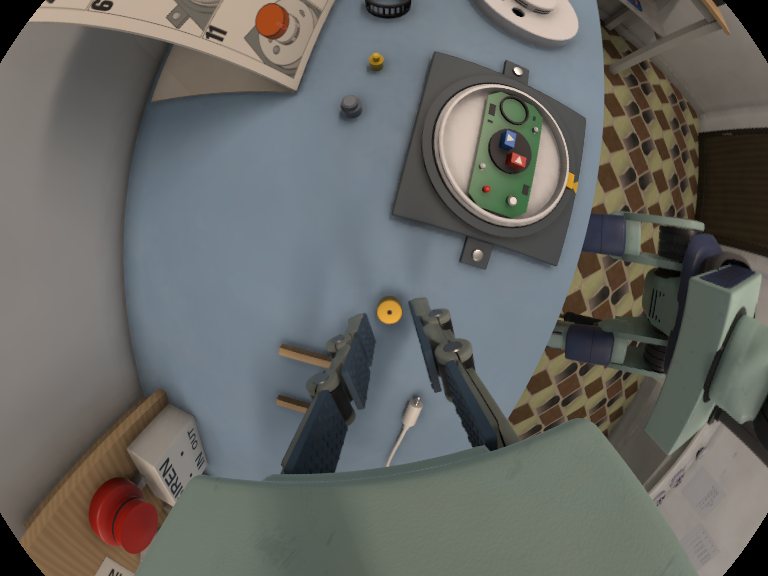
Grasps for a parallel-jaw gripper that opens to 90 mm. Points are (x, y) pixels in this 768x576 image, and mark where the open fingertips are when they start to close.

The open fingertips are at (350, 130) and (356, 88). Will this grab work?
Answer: Yes

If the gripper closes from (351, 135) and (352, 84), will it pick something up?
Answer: Yes

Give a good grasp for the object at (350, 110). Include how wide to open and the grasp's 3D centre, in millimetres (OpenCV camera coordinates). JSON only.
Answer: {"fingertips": [[351, 91], [353, 128]], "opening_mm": 34, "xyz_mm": [-25, -140, 177]}

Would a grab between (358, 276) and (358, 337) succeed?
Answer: No

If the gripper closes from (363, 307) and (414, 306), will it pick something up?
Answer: Yes

